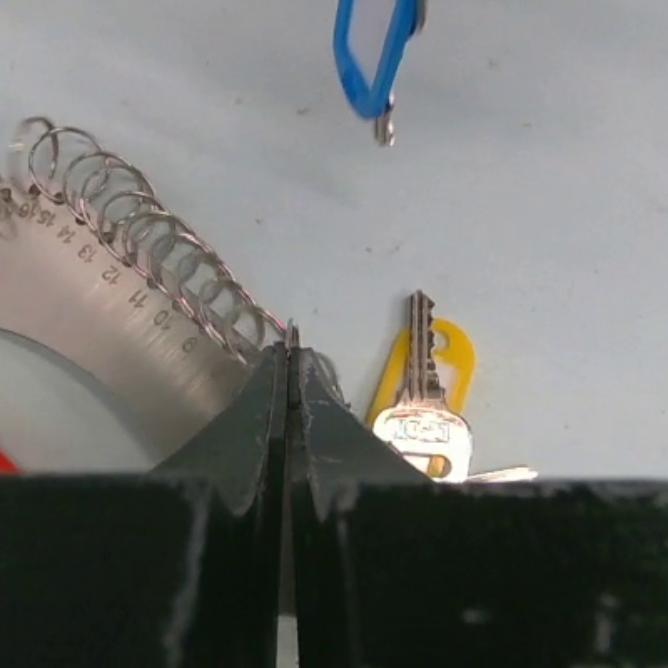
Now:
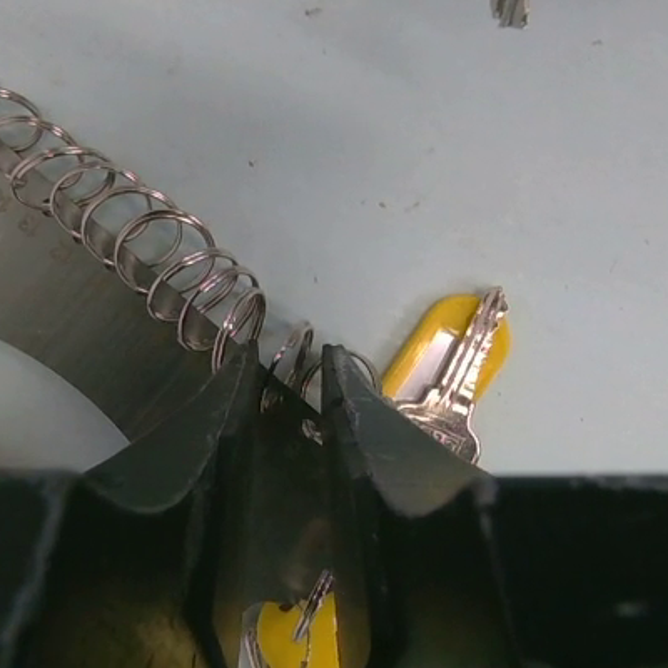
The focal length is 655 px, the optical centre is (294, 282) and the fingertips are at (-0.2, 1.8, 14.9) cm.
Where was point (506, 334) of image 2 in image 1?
[469, 349]
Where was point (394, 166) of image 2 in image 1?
[376, 219]
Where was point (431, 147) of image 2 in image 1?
[405, 204]
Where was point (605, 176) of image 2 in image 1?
[551, 221]
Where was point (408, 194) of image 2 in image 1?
[389, 241]
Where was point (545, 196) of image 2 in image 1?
[504, 238]
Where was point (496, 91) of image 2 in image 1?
[451, 160]
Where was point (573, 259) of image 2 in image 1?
[535, 287]
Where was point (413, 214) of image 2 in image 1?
[394, 256]
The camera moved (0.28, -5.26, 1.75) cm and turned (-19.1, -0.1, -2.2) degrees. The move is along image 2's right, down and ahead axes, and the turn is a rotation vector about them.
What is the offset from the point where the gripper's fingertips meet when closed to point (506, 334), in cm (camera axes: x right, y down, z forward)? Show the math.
Match in image 1: (469, 349)
Lens distortion: small
With the camera's turn undone = (469, 349) rotated by (19.1, 0.1, 2.2) degrees = (475, 135)
Parallax in y = 135 - 334 = -199 px
Pixels from centre = 135 - 282 = -147 px
Depth = (focal length × move down - pixels from centre × move ahead) / parallax = (655 × (-5.26) - (-147) × 1.75) / (-199) = (-3445.3 - (-257.25)) / (-199) = -3188.05 / (-199) = 16.0 cm
Right of the camera = (x - centre x) × depth / focal length = (506 - 294) × 16.0 / 655 = 5.2 cm
Down from the camera = (y - centre y) × depth / focal length = (334 - 282) × 16.0 / 655 = 1.3 cm
Offset = (right, down, depth) - fingertips = (5.2, 1.3, 16.0) - (-0.2, 1.8, 14.9) = (5.4, -0.5, 1.1) cm
Between the fingers? no
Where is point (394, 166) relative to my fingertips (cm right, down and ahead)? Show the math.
Match in image 1: (376, 219)
Lens distortion: small
With the camera's turn undone = (376, 219) rotated by (19.1, 0.1, 2.2) degrees = (392, -14)
Parallax in y = -14 - 166 = -180 px
Pixels from centre = -14 - 282 = -296 px
Depth = (focal length × move down - pixels from centre × move ahead) / parallax = (655 × (-5.26) - (-296) × 1.75) / (-180) = (-3445.3 - (-518)) / (-180) = -2927.3 / (-180) = 16.3 cm
Right of the camera = (x - centre x) × depth / focal length = (394 - 294) × 16.3 / 655 = 2.5 cm
Down from the camera = (y - centre y) × depth / focal length = (166 - 282) × 16.3 / 655 = -2.9 cm
Offset = (right, down, depth) - fingertips = (2.5, -2.9, 16.3) - (-0.2, 1.8, 14.9) = (2.7, -4.7, 1.4) cm
Between the fingers? no
